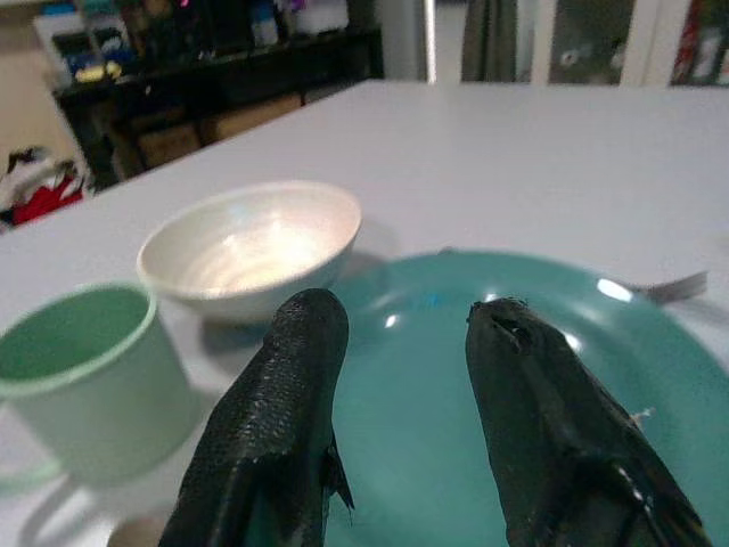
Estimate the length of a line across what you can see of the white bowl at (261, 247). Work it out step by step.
Actual size ≈ 14.4 cm
Opposite edges: (166, 295), (356, 200)
Size in the image = sqrt((356 - 166)^2 + (295 - 200)^2) = 212 px
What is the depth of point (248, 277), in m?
0.355
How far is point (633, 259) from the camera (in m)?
0.345
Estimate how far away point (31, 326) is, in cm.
23.7
